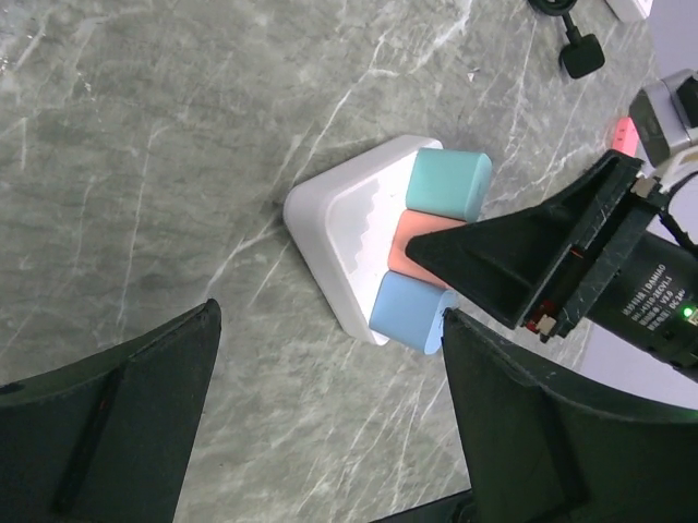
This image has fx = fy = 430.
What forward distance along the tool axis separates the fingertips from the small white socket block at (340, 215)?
90 mm along the approach axis.
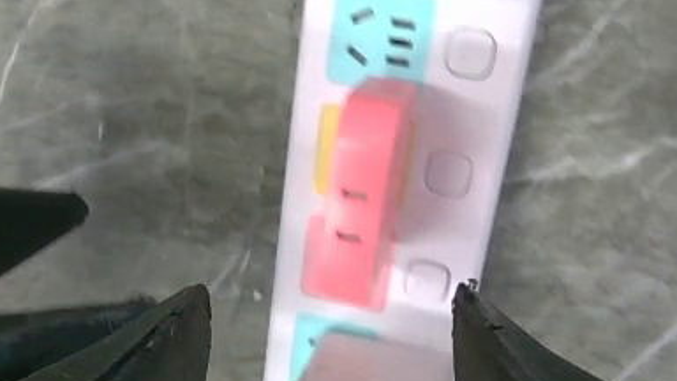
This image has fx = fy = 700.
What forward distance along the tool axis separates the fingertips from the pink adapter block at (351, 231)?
42 mm along the approach axis.
